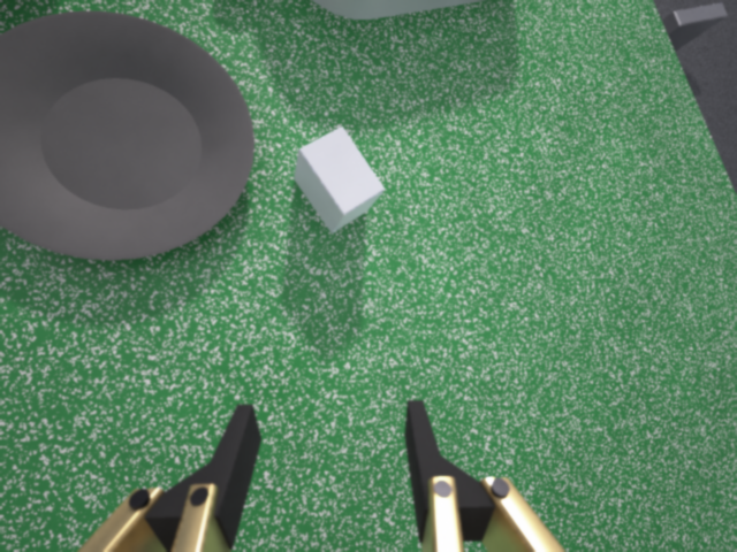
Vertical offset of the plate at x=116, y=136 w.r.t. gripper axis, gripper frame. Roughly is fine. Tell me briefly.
Just 7 cm up.
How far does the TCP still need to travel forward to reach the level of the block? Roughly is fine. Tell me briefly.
Approximately 14 cm.
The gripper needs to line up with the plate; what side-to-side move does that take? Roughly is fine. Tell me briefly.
Estimate: 14 cm to the left.
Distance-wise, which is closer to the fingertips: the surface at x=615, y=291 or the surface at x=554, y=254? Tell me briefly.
The surface at x=554, y=254 is the nearer one.
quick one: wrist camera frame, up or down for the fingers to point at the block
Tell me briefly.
Should be up.
